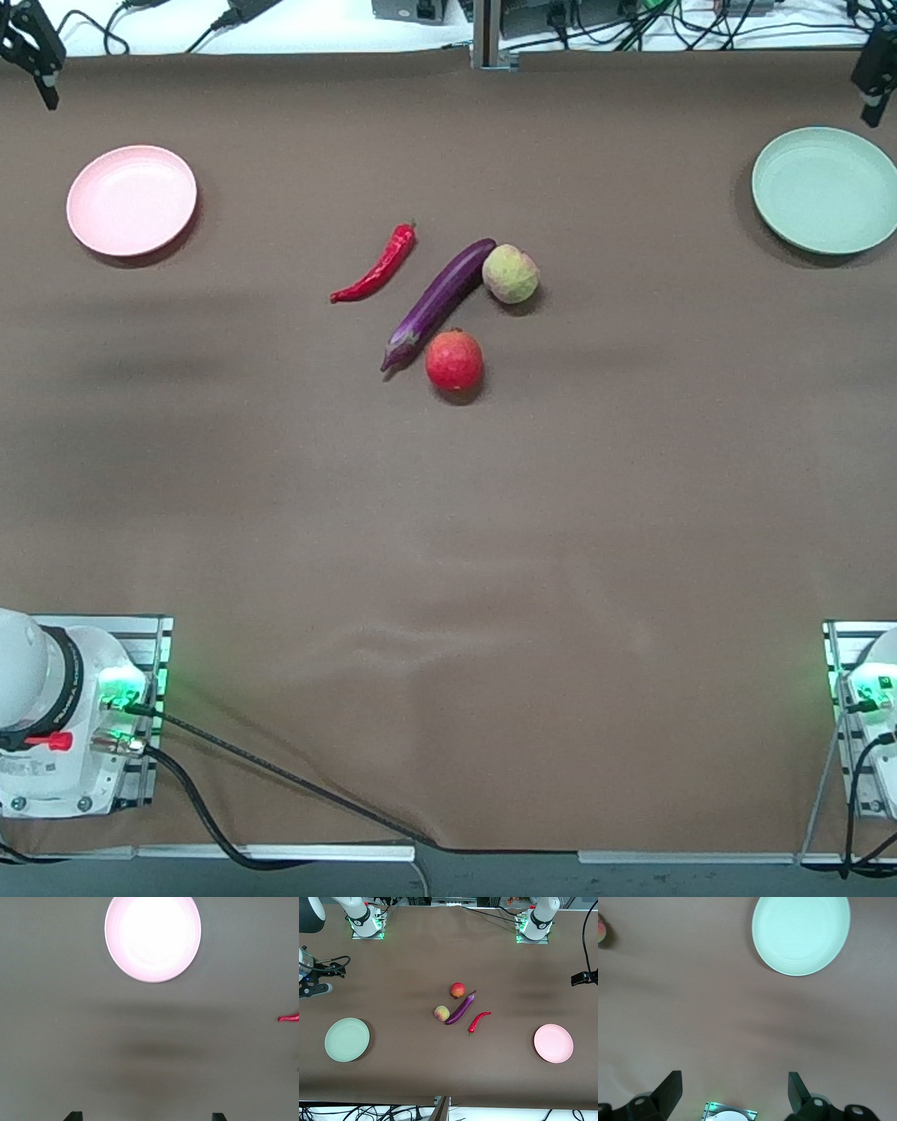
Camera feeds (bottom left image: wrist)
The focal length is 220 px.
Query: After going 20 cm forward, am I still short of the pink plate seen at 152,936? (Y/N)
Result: Y.
